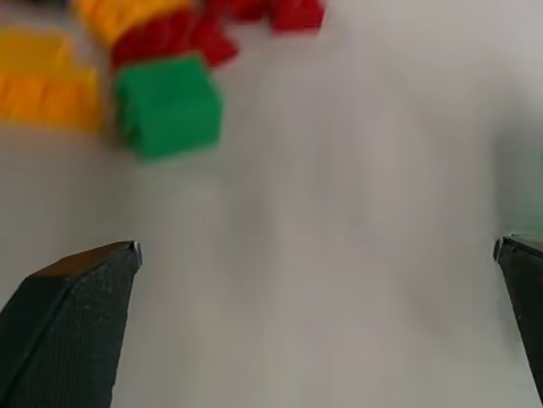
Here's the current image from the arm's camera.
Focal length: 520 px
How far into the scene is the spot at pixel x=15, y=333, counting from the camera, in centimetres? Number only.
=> 6.5
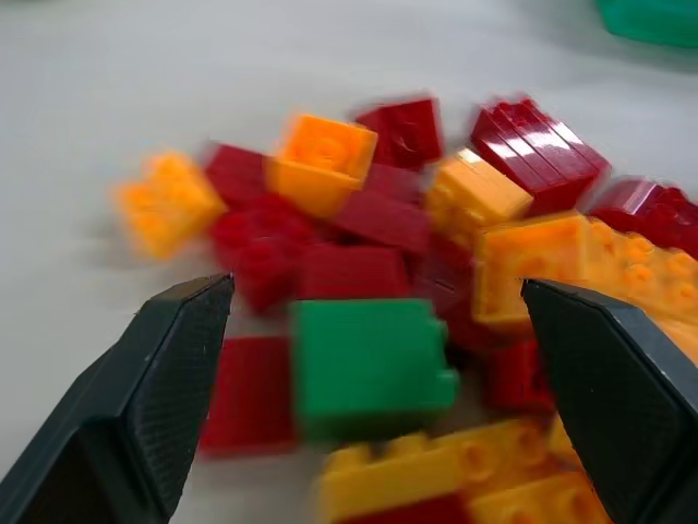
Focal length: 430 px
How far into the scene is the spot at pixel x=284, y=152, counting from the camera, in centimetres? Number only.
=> 15.7
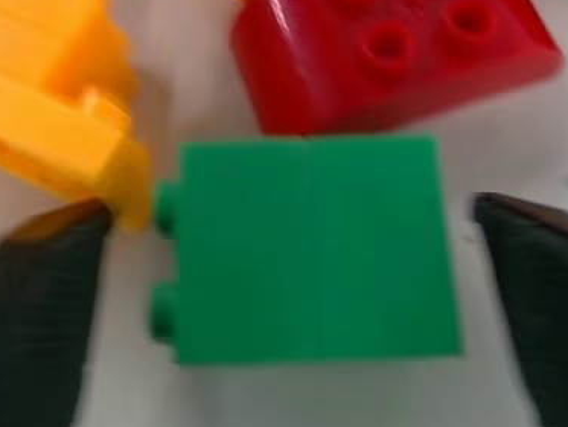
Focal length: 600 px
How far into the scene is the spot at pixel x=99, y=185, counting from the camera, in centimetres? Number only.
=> 9.3
